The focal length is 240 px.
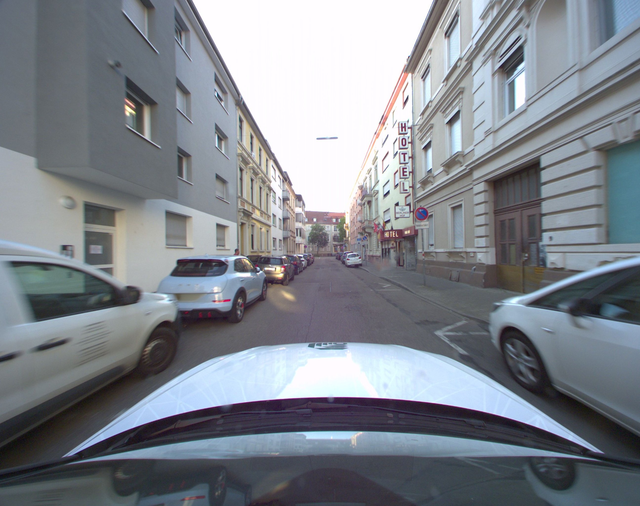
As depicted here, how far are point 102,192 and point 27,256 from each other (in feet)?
18.5

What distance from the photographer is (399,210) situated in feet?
54.2

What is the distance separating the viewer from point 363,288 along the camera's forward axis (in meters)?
10.2

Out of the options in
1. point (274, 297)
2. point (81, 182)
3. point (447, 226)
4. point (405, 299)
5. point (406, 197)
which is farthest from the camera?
point (406, 197)

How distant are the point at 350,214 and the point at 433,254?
148 feet

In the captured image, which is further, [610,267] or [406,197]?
[406,197]

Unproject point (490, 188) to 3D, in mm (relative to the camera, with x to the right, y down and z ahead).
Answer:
(6103, -2287, 8803)

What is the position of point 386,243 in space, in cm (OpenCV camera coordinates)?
(631, -80, 2448)

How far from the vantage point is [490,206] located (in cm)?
877

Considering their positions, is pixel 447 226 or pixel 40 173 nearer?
pixel 40 173

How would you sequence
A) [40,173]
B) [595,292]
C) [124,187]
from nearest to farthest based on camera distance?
[595,292] → [40,173] → [124,187]

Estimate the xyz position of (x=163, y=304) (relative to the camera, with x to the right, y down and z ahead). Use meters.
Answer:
(-2.21, 0.71, 3.28)

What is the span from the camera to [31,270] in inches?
73.1

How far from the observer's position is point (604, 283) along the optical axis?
200 centimetres

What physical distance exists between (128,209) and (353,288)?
324 inches

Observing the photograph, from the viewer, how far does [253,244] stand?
20108 millimetres

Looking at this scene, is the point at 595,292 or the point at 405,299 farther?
the point at 405,299

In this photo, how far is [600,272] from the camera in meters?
2.10

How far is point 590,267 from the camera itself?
6.97ft

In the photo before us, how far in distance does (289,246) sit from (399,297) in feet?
103

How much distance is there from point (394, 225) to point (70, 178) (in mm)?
19833

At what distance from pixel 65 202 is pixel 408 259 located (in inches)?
704

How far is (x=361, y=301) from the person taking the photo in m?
7.68
